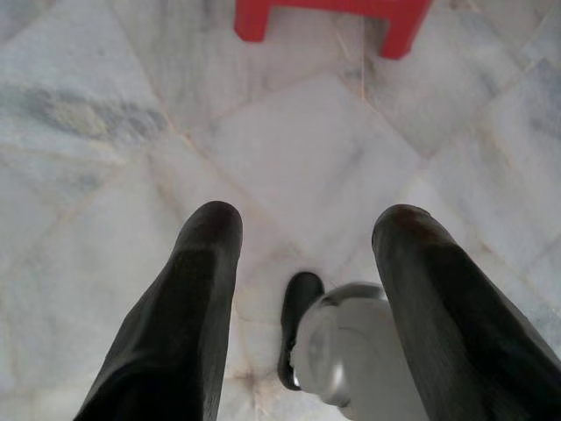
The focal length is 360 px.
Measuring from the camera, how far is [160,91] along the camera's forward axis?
0.664 meters

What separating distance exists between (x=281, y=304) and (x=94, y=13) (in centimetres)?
65.1

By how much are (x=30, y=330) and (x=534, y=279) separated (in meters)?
0.919

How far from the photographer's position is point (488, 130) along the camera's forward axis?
2.278 feet

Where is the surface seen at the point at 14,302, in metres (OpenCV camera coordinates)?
(-0.458, 0.157, 0.614)

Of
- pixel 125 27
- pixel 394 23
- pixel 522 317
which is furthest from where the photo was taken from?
pixel 125 27

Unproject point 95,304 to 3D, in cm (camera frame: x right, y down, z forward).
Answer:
(-32.2, 16.3, 61.9)

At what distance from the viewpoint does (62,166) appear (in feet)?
2.103

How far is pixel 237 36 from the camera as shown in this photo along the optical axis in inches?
26.87

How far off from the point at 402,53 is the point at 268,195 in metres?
0.377

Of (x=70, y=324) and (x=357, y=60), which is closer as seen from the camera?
(x=70, y=324)

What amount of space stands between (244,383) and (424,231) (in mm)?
617

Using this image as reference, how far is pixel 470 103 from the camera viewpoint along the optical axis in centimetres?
69.8

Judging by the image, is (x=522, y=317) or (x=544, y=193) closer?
(x=522, y=317)

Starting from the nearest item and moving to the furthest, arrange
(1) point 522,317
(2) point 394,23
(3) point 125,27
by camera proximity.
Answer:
(1) point 522,317
(2) point 394,23
(3) point 125,27

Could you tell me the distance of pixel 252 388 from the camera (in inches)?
24.32

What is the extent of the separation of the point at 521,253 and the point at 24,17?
104.1 centimetres

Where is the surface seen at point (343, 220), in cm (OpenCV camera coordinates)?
(11.5, 1.7, 65.6)

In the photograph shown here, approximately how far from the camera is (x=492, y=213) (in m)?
0.679

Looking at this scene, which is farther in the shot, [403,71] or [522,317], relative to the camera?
[403,71]

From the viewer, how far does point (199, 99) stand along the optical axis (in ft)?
2.182

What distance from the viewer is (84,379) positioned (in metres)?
0.606

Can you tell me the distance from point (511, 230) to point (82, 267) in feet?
2.610
